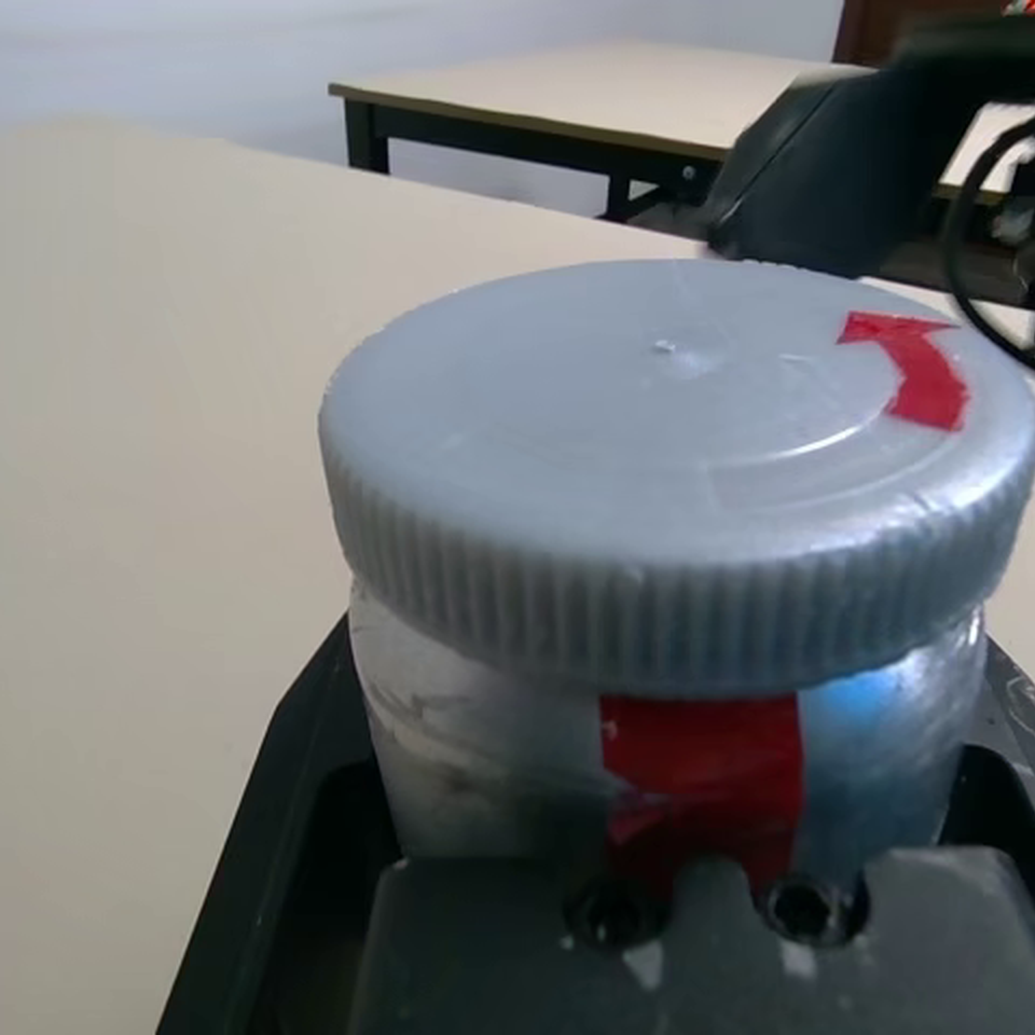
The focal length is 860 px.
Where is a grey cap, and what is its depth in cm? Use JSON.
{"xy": [667, 479], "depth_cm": 6.1}
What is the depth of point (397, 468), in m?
0.06
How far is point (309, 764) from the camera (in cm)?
8.1
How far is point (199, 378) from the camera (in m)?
0.41
